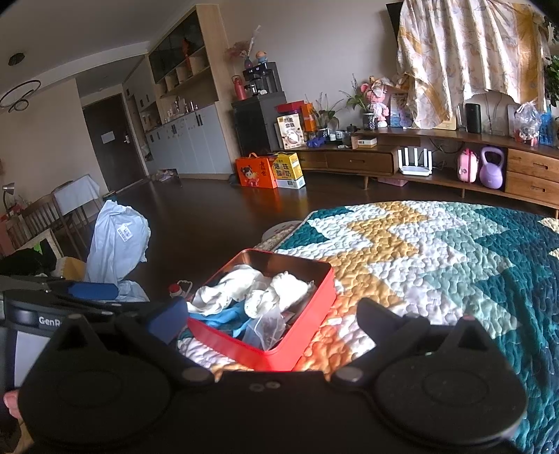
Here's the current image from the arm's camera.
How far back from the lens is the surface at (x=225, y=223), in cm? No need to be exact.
About 210 cm
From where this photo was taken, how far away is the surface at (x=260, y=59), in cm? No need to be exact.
About 218 cm
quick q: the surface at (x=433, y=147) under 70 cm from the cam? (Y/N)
N
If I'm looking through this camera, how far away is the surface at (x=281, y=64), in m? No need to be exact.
About 2.20 m
